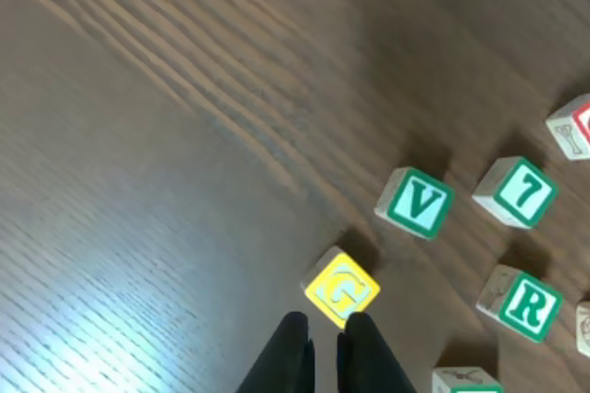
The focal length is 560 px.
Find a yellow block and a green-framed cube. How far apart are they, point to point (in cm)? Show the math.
Yellow block: at (341, 291), depth ≈ 29.5 cm
Green-framed cube: at (514, 194), depth ≈ 31.0 cm
Difference across the image ≈ 10.8 cm
Depth difference = 31.0 - 29.5 = 1.5 cm
Total distance = √(difference across the image² + depth difference²) = √(10.8² + 1.5²) = 10.9 cm
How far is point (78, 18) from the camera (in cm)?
31.8
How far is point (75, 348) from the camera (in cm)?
30.7
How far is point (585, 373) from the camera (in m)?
0.340
